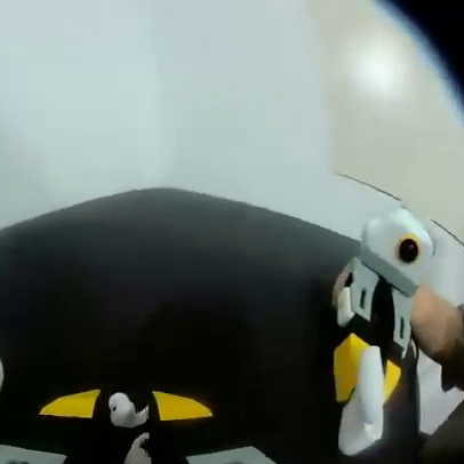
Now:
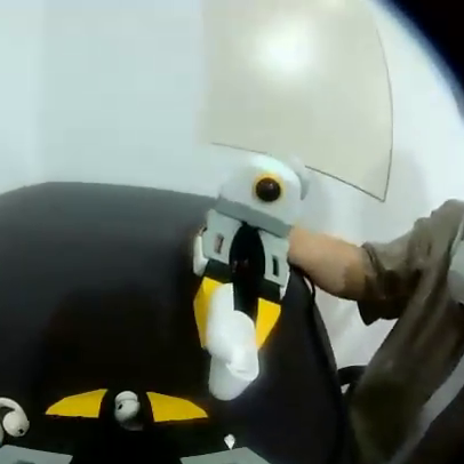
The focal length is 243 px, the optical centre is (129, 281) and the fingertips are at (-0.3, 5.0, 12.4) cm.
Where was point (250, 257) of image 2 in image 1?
[382, 314]
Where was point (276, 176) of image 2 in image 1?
[416, 238]
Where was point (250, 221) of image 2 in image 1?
[388, 277]
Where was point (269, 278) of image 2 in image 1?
[396, 340]
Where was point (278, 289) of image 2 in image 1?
[401, 352]
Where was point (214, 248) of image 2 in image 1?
[359, 302]
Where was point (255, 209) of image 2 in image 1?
[394, 267]
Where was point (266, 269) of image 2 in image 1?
[395, 330]
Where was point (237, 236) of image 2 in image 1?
[375, 291]
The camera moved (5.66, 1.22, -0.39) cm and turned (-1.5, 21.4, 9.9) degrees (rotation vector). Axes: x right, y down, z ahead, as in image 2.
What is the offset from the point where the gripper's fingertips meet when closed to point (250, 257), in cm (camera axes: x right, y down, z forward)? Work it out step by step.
Match in image 1: (382, 314)
Lens distortion: too large to triangulate
Estimated depth ≈ 20.8 cm
Right of the camera ≈ 11.5 cm
Down from the camera ≈ -2.3 cm
Offset = (right, down, depth) - fingertips = (11.5, -2.3, 20.8) - (-0.3, 5.0, 12.4) = (11.8, -7.3, 8.4) cm
Between the fingers? no
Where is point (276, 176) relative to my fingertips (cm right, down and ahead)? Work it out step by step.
Match in image 1: (416, 238)
Lens distortion: too large to triangulate
Estimated depth ≈ 16.0 cm
Right of the camera ≈ 12.1 cm
Down from the camera ≈ -8.7 cm
Offset = (right, down, depth) - fingertips = (12.1, -8.7, 16.0) - (-0.3, 5.0, 12.4) = (12.4, -13.7, 3.6) cm
Between the fingers? no
